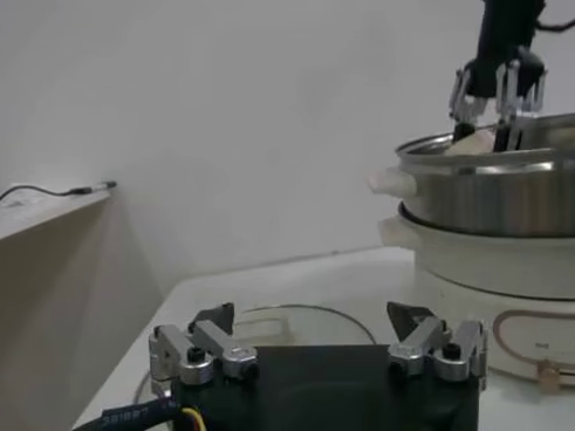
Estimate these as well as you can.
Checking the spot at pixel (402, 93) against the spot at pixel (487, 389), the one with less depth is the spot at pixel (487, 389).
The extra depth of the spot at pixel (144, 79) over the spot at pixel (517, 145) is 0.34 m.
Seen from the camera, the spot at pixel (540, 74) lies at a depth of 0.35 m.
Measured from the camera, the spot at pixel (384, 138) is 0.72 m away.
